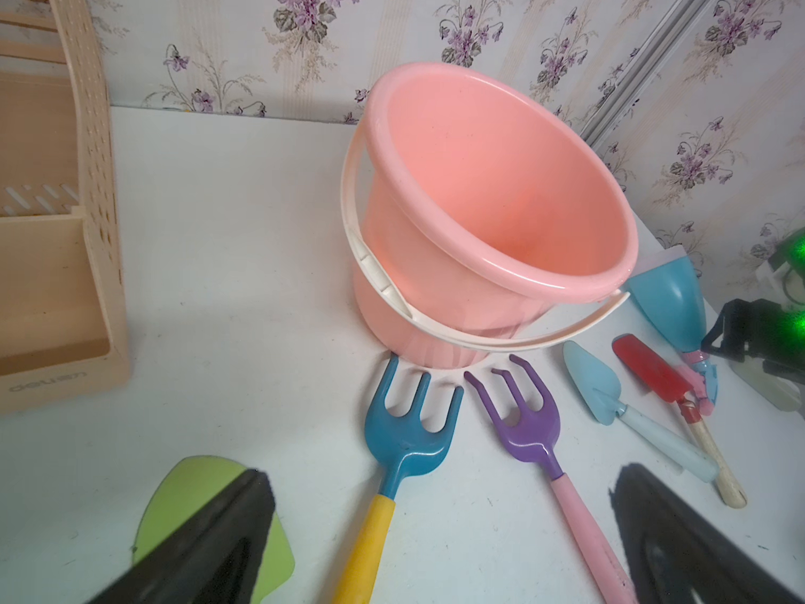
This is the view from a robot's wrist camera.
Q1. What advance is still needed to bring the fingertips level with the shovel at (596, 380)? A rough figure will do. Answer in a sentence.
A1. The forward offset of the shovel at (596, 380) from the gripper's fingertips along the tool axis is 26 centimetres.

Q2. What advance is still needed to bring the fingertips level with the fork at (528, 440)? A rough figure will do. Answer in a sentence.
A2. The forward offset of the fork at (528, 440) from the gripper's fingertips along the tool axis is 17 centimetres.

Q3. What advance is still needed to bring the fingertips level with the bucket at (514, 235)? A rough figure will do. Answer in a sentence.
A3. The forward offset of the bucket at (514, 235) from the gripper's fingertips along the tool axis is 30 centimetres.

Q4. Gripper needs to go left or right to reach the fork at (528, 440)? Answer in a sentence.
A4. The side of the gripper that the fork at (528, 440) is on is the right.

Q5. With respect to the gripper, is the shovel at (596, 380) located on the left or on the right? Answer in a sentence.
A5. The shovel at (596, 380) is positioned to the gripper's right.

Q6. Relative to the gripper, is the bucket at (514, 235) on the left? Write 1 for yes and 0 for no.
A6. 0

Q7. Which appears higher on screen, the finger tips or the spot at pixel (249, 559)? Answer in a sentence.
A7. The finger tips are higher in the image.

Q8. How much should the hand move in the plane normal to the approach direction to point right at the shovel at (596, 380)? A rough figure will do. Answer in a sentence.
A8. In the gripper frame, pointing the fingers straight at the shovel at (596, 380) calls for a shift of 18 centimetres right and 20 centimetres down.

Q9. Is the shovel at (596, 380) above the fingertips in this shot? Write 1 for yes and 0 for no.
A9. 1.

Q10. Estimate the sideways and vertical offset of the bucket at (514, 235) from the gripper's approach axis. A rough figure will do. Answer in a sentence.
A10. In the gripper's frame, pointing the fingers straight at the bucket at (514, 235) calls for a shift of 7 centimetres right and 5 centimetres down.

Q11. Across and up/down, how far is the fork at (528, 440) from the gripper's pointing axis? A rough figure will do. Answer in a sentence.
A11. The in-plane displacement from the gripper axis to the fork at (528, 440) amounts to 8 centimetres right and 18 centimetres down.

